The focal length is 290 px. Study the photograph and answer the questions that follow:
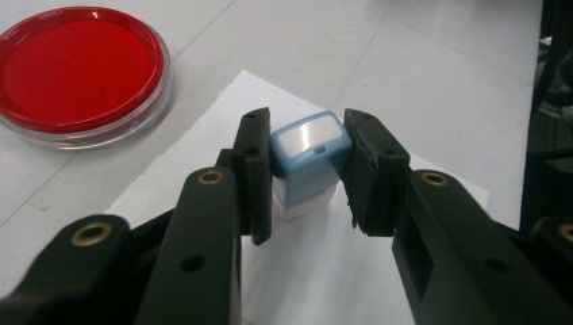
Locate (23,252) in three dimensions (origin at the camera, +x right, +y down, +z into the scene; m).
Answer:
(-0.100, 0.034, 0.111)

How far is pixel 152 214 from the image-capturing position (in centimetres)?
12.4

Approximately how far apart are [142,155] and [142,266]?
0.088 meters

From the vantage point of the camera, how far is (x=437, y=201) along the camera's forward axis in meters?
0.066

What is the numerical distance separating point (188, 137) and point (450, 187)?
11.5cm

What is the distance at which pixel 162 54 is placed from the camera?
0.483ft

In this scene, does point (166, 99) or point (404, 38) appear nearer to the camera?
point (166, 99)

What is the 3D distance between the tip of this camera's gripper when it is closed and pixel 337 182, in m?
0.018

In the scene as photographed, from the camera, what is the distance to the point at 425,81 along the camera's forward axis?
0.595 feet

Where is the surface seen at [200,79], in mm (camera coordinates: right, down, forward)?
(-47, -46, 160)

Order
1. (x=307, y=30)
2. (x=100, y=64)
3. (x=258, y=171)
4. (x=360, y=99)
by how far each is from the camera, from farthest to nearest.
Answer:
(x=307, y=30) > (x=360, y=99) > (x=100, y=64) > (x=258, y=171)

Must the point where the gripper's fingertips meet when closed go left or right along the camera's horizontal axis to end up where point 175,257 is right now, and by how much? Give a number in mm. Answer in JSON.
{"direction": "left", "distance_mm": 24}

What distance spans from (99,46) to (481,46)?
0.789 feet

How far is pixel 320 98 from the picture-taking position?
0.165 m

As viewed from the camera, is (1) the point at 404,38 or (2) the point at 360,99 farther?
(1) the point at 404,38

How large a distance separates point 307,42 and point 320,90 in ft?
0.125

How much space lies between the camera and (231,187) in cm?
7.0

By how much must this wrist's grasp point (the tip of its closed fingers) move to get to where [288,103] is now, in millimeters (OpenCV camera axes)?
(-4, -27, 52)

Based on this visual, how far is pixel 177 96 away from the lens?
153mm

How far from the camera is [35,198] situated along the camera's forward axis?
121 millimetres

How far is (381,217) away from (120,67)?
0.136m

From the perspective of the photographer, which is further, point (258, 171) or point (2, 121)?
point (2, 121)

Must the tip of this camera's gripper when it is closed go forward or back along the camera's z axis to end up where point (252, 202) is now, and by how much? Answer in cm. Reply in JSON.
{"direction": "back", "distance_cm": 2.8}

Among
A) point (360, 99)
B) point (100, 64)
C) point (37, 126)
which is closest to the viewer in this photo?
point (37, 126)

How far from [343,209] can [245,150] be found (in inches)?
2.84

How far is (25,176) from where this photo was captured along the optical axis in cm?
12.4

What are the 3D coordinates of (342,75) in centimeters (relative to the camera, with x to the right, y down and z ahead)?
(3.3, -5.2, 17.5)
